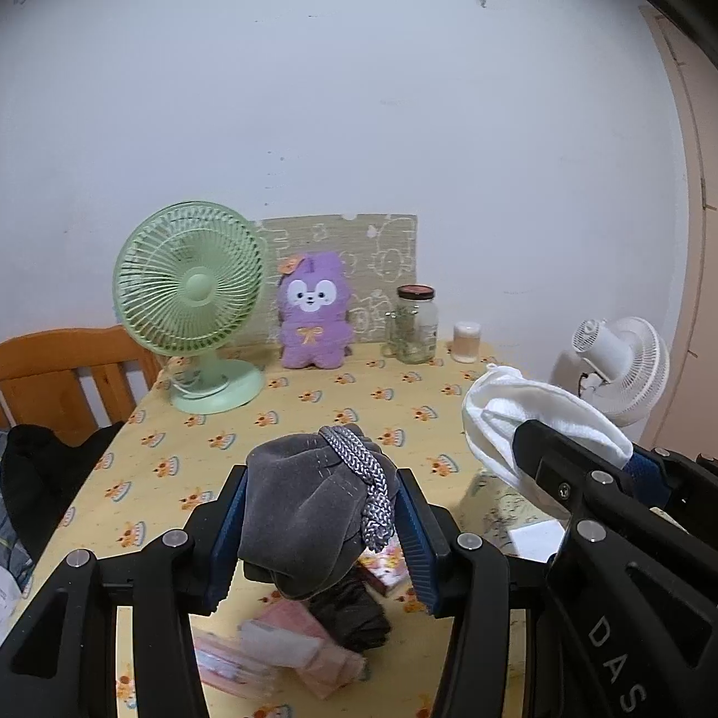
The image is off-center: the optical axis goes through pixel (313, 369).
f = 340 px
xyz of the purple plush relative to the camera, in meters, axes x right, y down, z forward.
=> (-0.005, -0.119, 0.613)
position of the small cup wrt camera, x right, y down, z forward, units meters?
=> (0.284, -0.102, 0.612)
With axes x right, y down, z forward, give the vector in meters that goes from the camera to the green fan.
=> (-0.165, -0.106, 0.408)
